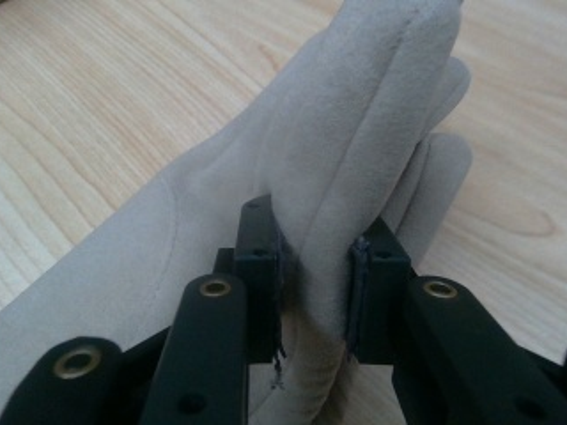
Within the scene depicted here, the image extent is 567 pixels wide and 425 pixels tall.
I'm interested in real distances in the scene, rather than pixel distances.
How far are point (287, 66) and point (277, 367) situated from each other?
12.7cm

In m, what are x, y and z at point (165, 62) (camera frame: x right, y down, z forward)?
(-0.055, -0.070, 0.177)

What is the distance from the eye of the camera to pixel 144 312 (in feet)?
0.33

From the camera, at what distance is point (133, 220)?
0.407 ft

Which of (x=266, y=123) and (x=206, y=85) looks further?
(x=206, y=85)

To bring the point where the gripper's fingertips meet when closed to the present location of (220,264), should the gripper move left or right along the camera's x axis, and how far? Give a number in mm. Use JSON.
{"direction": "left", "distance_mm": 17}

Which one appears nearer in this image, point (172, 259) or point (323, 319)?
point (323, 319)

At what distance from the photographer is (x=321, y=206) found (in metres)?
0.08

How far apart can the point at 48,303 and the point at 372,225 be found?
3.61 inches

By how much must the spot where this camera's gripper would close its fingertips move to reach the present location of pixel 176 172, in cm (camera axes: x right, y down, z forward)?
(-4.3, -2.1, 2.5)

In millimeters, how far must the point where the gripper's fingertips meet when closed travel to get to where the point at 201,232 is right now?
29

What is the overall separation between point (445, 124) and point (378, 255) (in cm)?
9.9

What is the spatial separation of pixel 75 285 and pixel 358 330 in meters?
0.08

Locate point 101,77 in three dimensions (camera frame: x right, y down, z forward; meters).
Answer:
(-0.084, -0.063, 0.173)

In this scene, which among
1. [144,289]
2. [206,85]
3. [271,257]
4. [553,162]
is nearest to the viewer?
[271,257]

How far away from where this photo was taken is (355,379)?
0.355 feet

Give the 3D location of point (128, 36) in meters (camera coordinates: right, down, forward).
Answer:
(-0.077, -0.088, 0.187)

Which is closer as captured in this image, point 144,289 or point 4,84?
point 144,289

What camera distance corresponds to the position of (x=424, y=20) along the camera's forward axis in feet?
0.23

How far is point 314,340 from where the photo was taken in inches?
3.46

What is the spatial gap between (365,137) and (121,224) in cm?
8.6

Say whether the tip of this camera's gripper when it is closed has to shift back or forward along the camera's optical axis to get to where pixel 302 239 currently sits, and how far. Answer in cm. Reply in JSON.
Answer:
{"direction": "back", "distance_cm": 2.6}

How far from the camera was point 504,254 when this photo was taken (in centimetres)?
12.8

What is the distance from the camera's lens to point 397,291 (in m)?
0.07

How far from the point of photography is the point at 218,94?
0.17 m

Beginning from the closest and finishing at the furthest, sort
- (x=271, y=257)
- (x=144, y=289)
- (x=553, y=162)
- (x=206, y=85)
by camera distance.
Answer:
(x=271, y=257), (x=144, y=289), (x=553, y=162), (x=206, y=85)

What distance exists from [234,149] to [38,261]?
0.08 m
